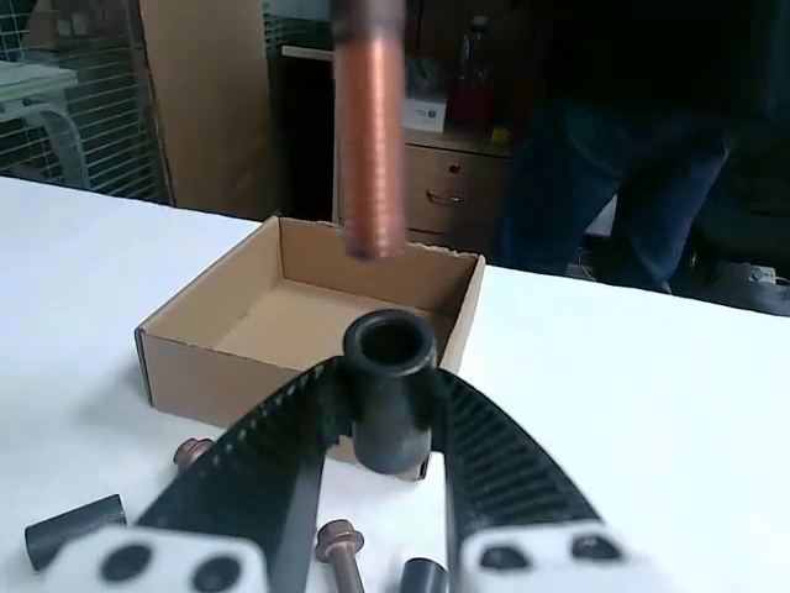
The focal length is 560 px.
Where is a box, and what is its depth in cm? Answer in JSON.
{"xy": [267, 314], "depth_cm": 37.3}
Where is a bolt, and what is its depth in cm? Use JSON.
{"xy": [341, 540], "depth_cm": 22.9}
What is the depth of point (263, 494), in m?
0.090
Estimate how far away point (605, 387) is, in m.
0.340
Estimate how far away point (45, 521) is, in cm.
21.6
